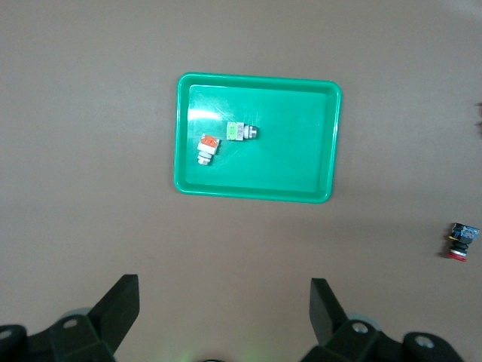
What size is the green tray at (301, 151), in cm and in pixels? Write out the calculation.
True span ≈ 33.9 cm
Opposite edges: (175, 133), (337, 143)
Apparent span = √((337 - 175)² + (143 - 133)²) = 162 px
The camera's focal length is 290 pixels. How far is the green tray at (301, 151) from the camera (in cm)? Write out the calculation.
Distance from the camera = focal length · true span / apparent span = 290 · 33.9 / 162 = 60.7 cm
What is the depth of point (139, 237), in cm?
66.8
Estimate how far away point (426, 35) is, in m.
0.596
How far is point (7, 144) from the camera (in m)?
0.644
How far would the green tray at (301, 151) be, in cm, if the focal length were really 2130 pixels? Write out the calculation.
Distance from the camera = focal length · true span / apparent span = 2130 · 33.9 / 162 = 445.7 cm
